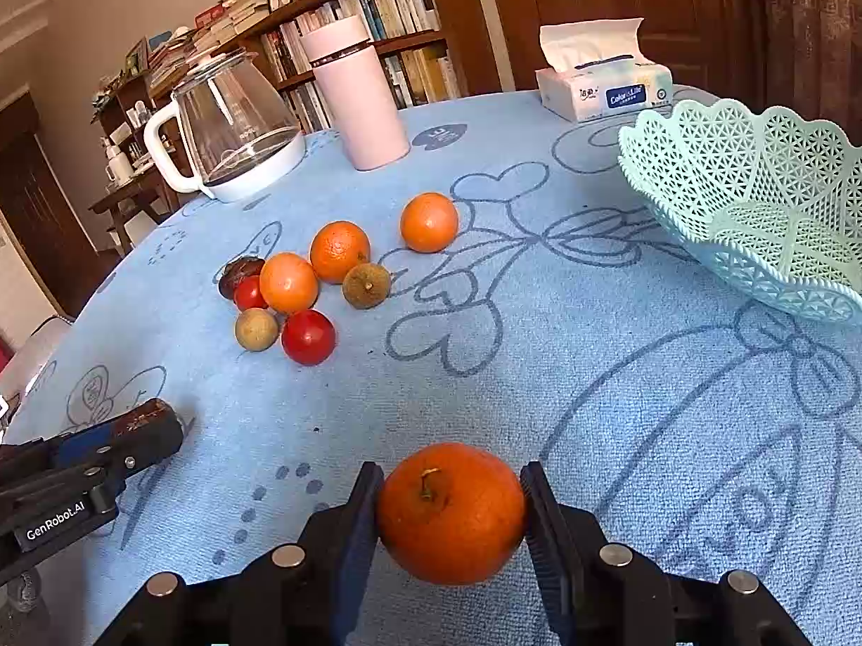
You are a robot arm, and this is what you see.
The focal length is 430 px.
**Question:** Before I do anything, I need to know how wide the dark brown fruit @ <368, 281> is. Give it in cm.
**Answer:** 2.7 centimetres, roughly.

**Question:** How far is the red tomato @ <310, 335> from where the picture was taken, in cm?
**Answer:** 21.5 centimetres or so.

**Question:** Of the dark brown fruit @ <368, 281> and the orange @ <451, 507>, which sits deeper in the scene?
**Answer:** The dark brown fruit is more distant.

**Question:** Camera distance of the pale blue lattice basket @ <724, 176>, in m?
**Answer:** Close to 0.230 metres.

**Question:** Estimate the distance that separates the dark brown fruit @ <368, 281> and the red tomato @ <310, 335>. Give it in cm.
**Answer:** Just about 4.5 centimetres.

